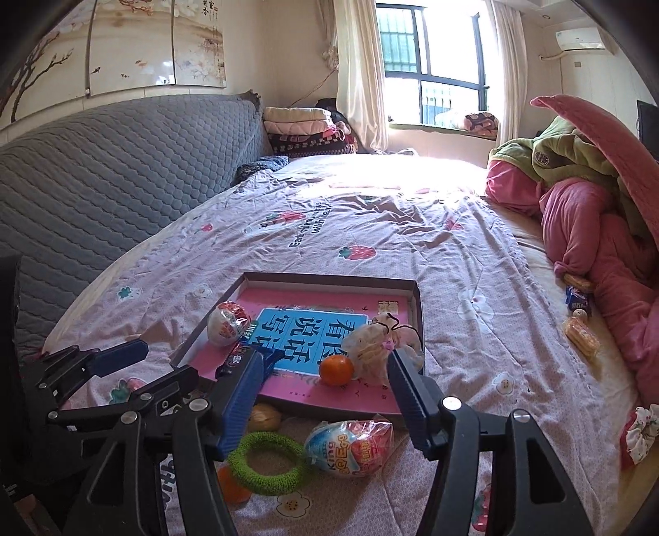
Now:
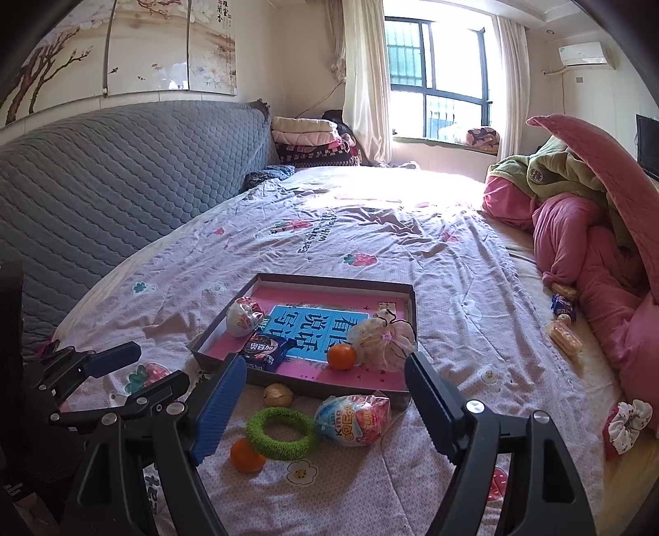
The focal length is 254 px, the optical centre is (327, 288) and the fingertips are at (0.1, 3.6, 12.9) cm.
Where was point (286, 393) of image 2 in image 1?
[273, 415]
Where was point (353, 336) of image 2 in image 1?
[350, 344]
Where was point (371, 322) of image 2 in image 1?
[370, 330]
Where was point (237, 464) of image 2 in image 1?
[223, 493]
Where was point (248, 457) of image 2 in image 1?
[232, 490]
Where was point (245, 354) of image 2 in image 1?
[227, 369]
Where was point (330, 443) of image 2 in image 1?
[323, 474]
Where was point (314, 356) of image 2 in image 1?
[306, 368]
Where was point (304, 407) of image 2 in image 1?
[294, 430]
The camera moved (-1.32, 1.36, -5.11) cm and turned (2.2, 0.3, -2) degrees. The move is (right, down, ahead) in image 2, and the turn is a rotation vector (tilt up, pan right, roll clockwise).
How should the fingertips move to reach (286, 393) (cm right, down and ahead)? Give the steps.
Match in image 1: (273, 415)
Lens distortion: too large to triangulate
Depth by eye ≈ 27.8 cm
Right of the camera ≈ -4.7 cm
Down from the camera ≈ 12.3 cm
Offset = (right, down, depth) − fingertips = (-4.7, 12.3, 27.8) − (0.1, 3.6, 12.9) = (-4.8, 8.7, 14.9) cm
Between the fingers? no
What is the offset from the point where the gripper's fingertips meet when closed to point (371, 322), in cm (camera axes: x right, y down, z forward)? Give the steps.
Match in image 1: (370, 330)
Lens distortion: small
Corrected for the turn = (370, 330) rotated by (-2.2, -0.3, 2) degrees = (367, 342)
Parallax in y = 342 − 322 = 20 px
Pixels from centre = 342 − 288 = 54 px
Depth = (focal length × move down − pixels from centre × move ahead) / parallax = (254 × 1.36 − 54 × (-5.11)) / 20 = (345.44 − (-275.94)) / 20 = 621.38 / 20 = 31.1 cm
Right of the camera ≈ 5.6 cm
Down from the camera ≈ 4.2 cm
Offset = (right, down, depth) − fingertips = (5.6, 4.2, 31.1) − (0.1, 3.6, 12.9) = (5.5, 0.6, 18.2) cm
Between the fingers? no
